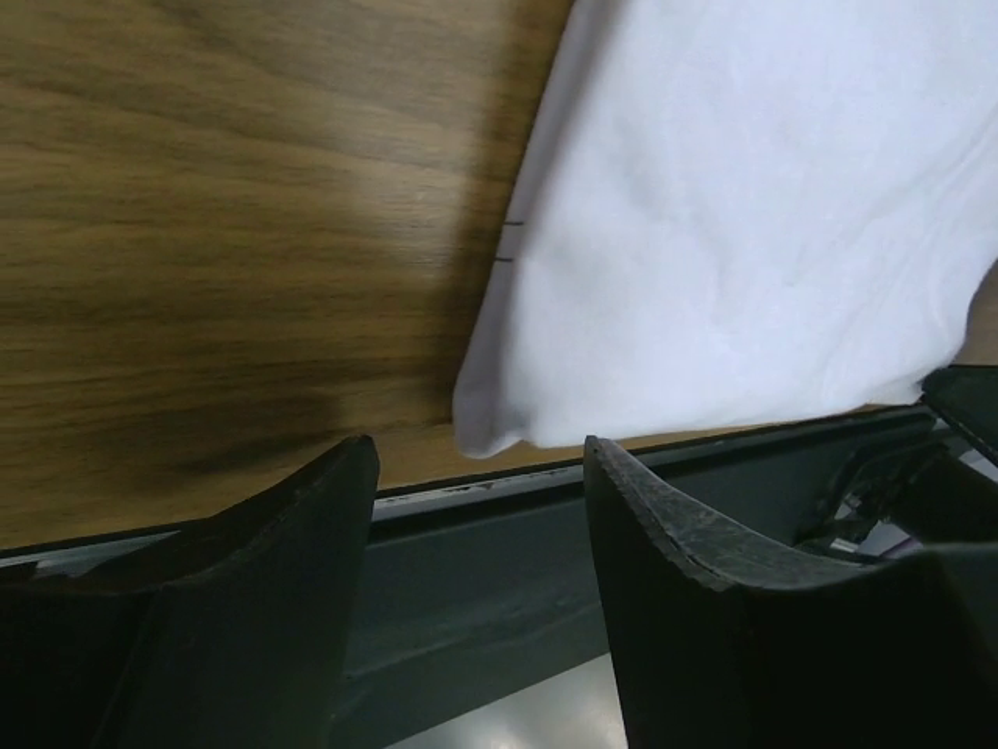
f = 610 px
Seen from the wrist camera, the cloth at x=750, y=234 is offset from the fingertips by 7.5 centimetres right.
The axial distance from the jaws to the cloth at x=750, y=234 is 5.8 centimetres.
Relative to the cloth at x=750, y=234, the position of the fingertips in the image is lower.
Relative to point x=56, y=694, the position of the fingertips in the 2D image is higher.
